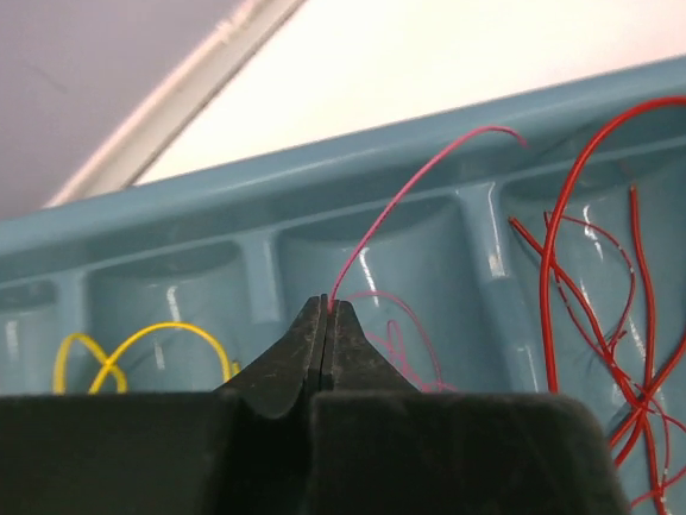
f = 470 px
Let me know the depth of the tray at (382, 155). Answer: 8.2 inches
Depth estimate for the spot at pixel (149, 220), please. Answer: 9.0 inches
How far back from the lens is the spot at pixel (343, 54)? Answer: 12.4 inches
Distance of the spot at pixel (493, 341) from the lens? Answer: 8.4 inches
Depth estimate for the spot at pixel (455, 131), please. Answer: 7.9 inches
